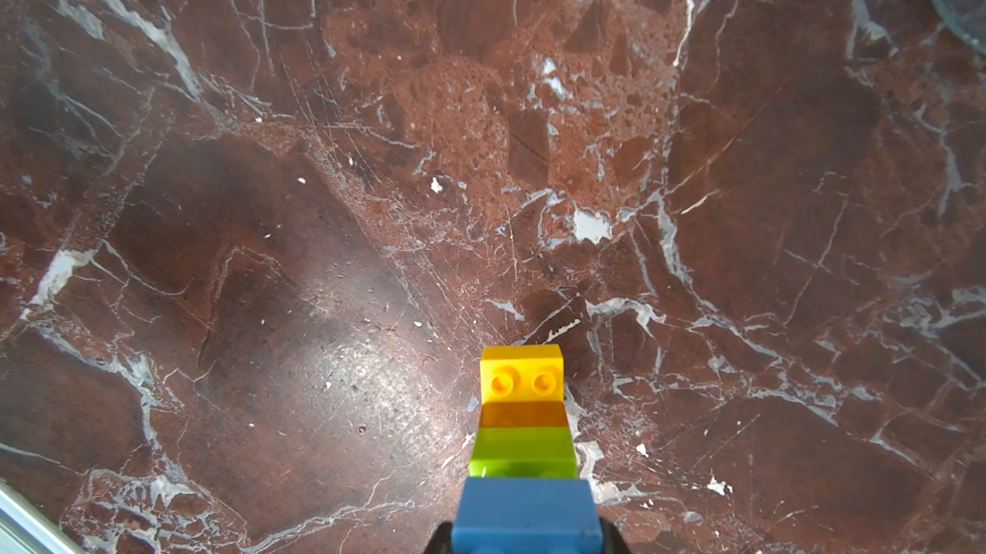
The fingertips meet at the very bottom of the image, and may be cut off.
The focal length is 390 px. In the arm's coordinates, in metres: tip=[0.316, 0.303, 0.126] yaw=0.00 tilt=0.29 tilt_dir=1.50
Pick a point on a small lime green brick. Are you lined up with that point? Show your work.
Small lime green brick: pixel (514, 452)
Where the gripper would land: (526, 538)
Error right in the image ≈ -0.004 m
Error up in the image ≈ 0.008 m
Image right, in the arm's axes = (cos(yaw), sin(yaw)) = (cos(0.00), sin(0.00)) = (1.000, 0.000)
Image up, in the arm's axes = (-sin(yaw), cos(yaw)) = (0.000, 1.000)
Move = error right · image right + error up · image up = -0.004 · (1.000, 0.000) + 0.008 · (0.000, 1.000) = (-0.004, 0.008) m
New position = tip + move = (0.316, 0.303) + (-0.004, 0.008) = (0.312, 0.311) m
Length of the move = √((-0.004)² + 0.008²) = 0.009 m
Lined up (within 0.02 m)? 0.009 < 0.02, so yes
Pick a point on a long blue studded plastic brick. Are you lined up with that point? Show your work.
Long blue studded plastic brick: pixel (526, 536)
Where the gripper would land: (526, 538)
Error right in the image ≈ -0.001 m
Error up in the image ≈ 0.010 m
Image right, in the arm's axes = (cos(yaw), sin(yaw)) = (cos(0.00), sin(0.00)) = (1.000, 0.000)
Image up, in the arm's axes = (-sin(yaw), cos(yaw)) = (0.000, 1.000)
Move = error right · image right + error up · image up = -0.001 · (1.000, 0.000) + 0.010 · (0.000, 1.000) = (-0.001, 0.010) m
New position = tip + move = (0.316, 0.303) + (-0.001, 0.010) = (0.315, 0.313) m
Length of the move = √((-0.001)² + 0.010²) = 0.010 m
Lined up (within 0.02 m)? 0.010 < 0.02, so yes
